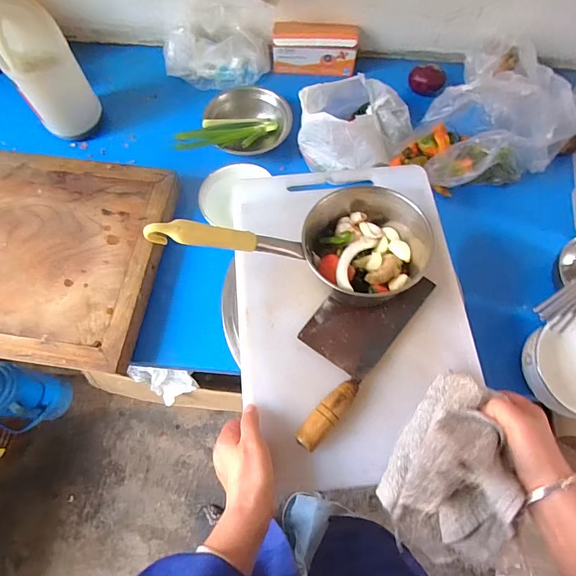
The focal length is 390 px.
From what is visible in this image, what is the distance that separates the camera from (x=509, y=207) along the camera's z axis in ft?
2.49

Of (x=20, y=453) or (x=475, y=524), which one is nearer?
(x=475, y=524)

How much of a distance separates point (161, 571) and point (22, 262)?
0.53 m

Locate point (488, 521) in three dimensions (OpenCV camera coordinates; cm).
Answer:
(21.4, 25.0, 42.2)

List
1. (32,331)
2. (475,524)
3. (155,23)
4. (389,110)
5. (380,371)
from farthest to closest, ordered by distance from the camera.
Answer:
1. (155,23)
2. (389,110)
3. (32,331)
4. (380,371)
5. (475,524)

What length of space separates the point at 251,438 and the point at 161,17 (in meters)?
0.86

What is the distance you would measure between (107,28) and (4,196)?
46.0 cm

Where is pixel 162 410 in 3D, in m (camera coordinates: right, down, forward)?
(-0.415, 0.404, 1.300)

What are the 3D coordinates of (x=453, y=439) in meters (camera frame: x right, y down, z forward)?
(0.167, 0.153, 0.397)

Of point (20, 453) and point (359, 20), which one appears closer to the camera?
point (359, 20)

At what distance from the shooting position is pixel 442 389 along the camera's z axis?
1.543 feet

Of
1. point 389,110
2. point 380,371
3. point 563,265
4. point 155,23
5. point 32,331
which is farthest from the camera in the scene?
point 155,23

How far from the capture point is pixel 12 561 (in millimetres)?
1130

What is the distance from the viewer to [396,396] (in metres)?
0.51

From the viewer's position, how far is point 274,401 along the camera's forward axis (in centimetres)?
50.4

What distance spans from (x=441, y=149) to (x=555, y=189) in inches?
9.89

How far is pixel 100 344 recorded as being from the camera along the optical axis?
0.61m

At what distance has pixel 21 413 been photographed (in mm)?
1079

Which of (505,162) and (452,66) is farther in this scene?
(452,66)

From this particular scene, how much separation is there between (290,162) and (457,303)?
0.44m

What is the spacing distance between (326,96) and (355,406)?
0.60 m

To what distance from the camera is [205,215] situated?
2.252ft

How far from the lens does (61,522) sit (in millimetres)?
1180
